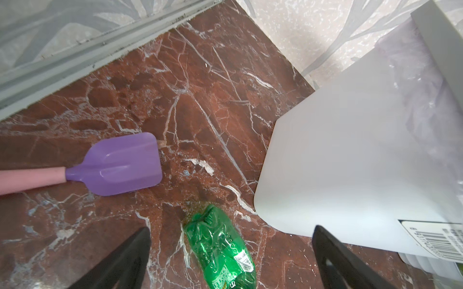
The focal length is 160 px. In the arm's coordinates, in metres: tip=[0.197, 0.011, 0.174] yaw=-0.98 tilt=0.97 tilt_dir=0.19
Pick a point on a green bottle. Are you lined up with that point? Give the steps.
Green bottle: pixel (220, 246)
Spot straight below the gripper: (170, 225)
Offset right in the image ≈ 0.059 m
Offset up in the image ≈ -0.024 m
Image right, in the arm's axes = (cos(yaw), sin(yaw)) = (cos(-0.98), sin(-0.98)) = (0.557, -0.830)
Image up, in the arm's axes = (-sin(yaw), cos(yaw)) = (0.830, 0.557)
Move = offset right · image right + offset up · image up = 0.059 · (0.557, -0.830) + (-0.024) · (0.830, 0.557) = (0.013, -0.062) m
Goal = tip + move = (0.197, 0.011) + (0.013, -0.062) = (0.210, -0.051) m
Distance to move = √(0.013² + (-0.062)²) = 0.063 m
Lined up (within 0.02 m)? 0.063 ≥ 0.02, so no
